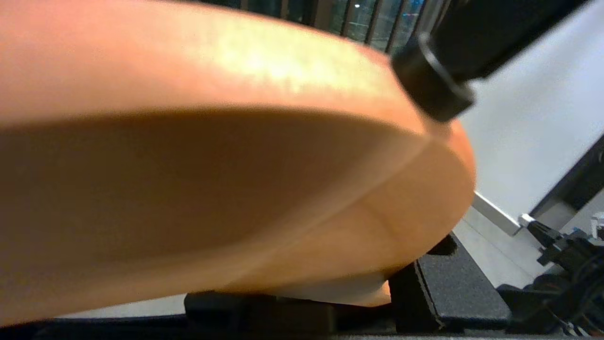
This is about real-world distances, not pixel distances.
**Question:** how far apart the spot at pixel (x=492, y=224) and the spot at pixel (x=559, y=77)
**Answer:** 0.75 m

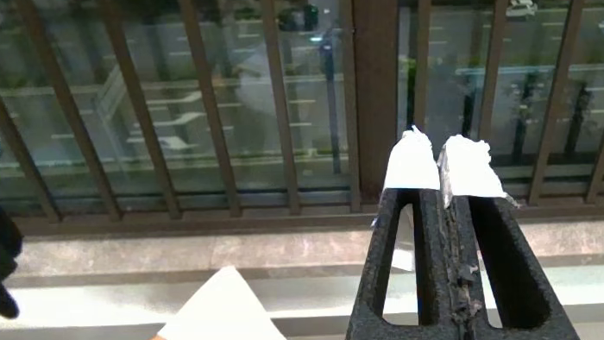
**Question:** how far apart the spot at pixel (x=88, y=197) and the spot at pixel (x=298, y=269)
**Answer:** 0.47 m

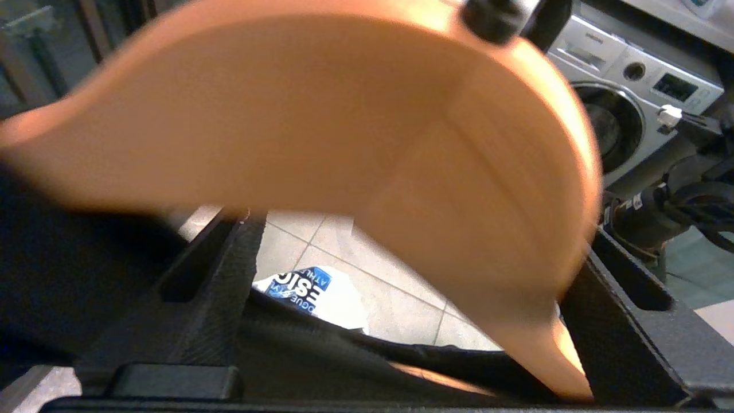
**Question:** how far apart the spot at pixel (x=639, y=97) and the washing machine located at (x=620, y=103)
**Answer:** 0.06 m

